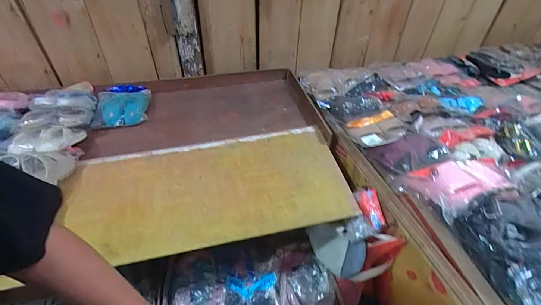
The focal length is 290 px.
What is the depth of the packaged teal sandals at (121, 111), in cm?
113.7
